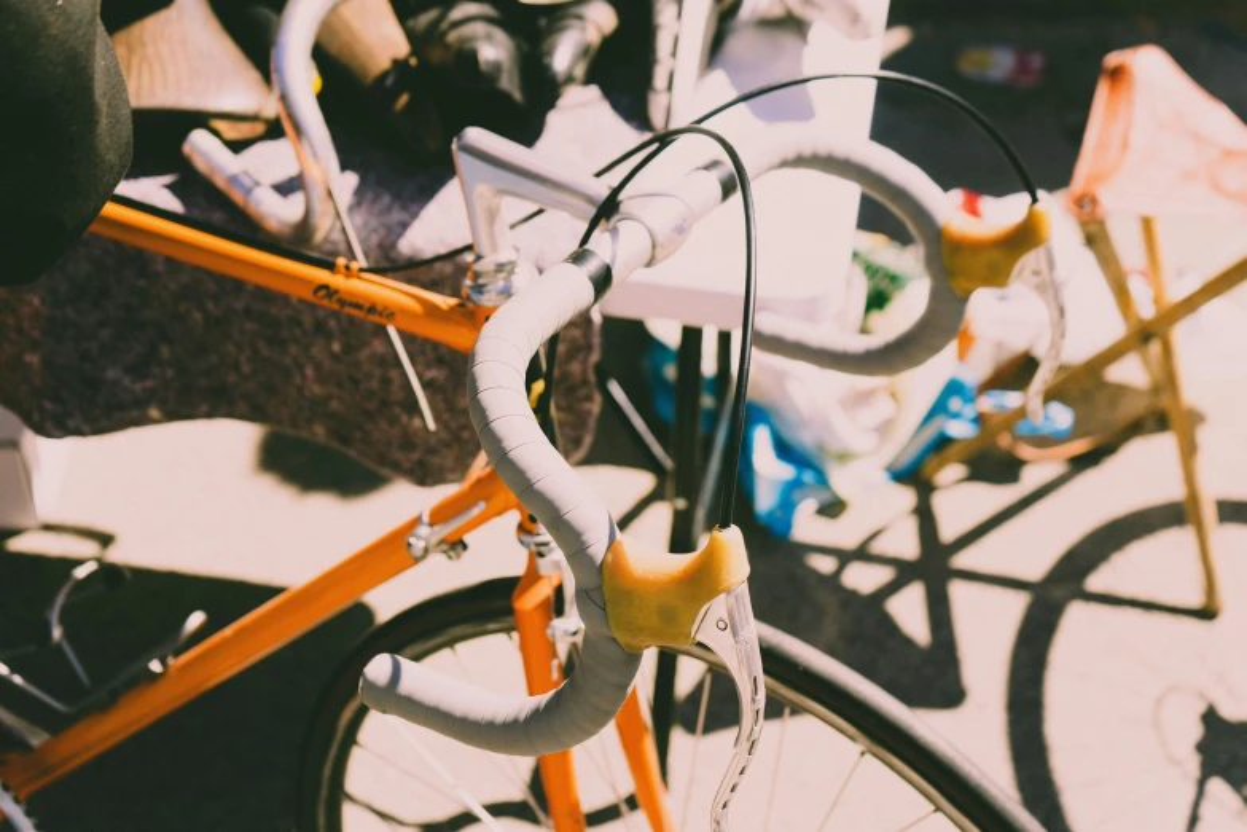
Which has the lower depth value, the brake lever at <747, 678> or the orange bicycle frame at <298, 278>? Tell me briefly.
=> Closer: the brake lever
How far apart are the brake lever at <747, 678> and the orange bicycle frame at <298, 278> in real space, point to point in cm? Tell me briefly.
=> Just about 46.8 cm.
